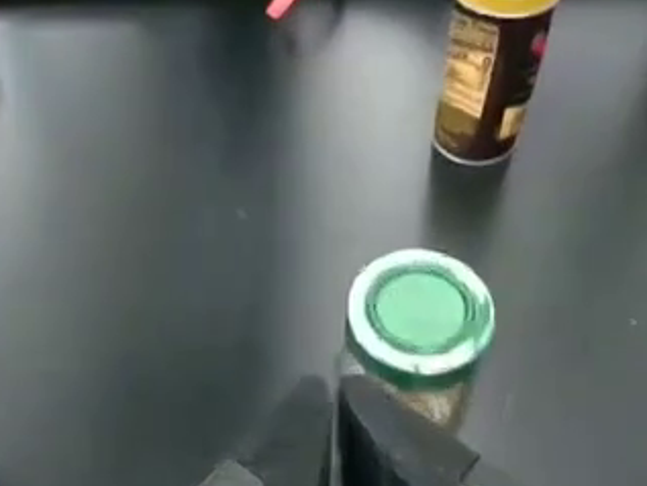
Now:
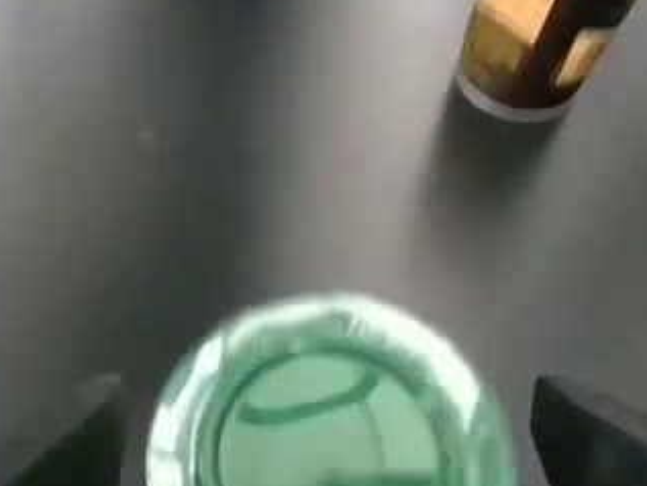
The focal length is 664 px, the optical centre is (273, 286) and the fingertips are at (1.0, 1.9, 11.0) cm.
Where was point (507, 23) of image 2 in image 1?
[462, 107]
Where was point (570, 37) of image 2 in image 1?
[500, 113]
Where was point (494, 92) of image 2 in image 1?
[461, 152]
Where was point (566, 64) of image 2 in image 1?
[502, 127]
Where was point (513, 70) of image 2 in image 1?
[470, 136]
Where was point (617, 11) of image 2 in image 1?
[525, 91]
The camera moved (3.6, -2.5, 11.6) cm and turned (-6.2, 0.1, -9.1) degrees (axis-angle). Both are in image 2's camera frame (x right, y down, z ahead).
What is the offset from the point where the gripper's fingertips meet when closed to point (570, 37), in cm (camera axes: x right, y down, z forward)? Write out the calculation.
Same point in image 1: (500, 113)
Lens distortion: small
Without the rotation = (500, 113) rotated by (6.2, -0.1, 9.1) degrees = (537, 74)
Disparity in y = 74 - 37 = 37 px
Pixels from centre = 74 - 286 = -212 px
Depth = (focal length · move down - pixels from centre · move ahead) / disparity = (664 · (-2.5) - (-212) · 11.6) / 37 = (-1660 - (-2459.2)) / 37 = 799.2 / 37 = 21.6 cm
Right of the camera ≈ 9.8 cm
Down from the camera ≈ -8.2 cm
From the fingertips = (right, down, depth) - fingertips = (9.8, -8.2, 21.6) - (1.0, 1.9, 11.0) = (8.8, -10.1, 10.6) cm
If I closed now, would that point be between the fingertips? no
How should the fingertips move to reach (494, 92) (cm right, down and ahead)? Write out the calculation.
Same point in image 1: (461, 152)
Lens distortion: small
Without the rotation = (461, 152) rotated by (6.2, -0.1, 9.1) degrees = (490, 108)
Disparity in y = 108 - 92 = 16 px
Pixels from centre = 108 - 286 = -178 px
Depth = (focal length · move down - pixels from centre · move ahead) / disparity = (664 · (-2.5) - (-178) · 11.6) / 16 = (-1660 - (-2064.8)) / 16 = 404.8 / 16 = 25.3 cm
Right of the camera = (x - centre x) · depth / focal length = (494 - 273) · 25.3 / 664 = 8.4 cm
Down from the camera = (y - centre y) · depth / focal length = (92 - 286) · 25.3 / 664 = -7.4 cm
From the fingertips = (right, down, depth) - fingertips = (8.4, -7.4, 25.3) - (1.0, 1.9, 11.0) = (7.4, -9.3, 14.3) cm
If I closed now, would that point be between the fingertips? no
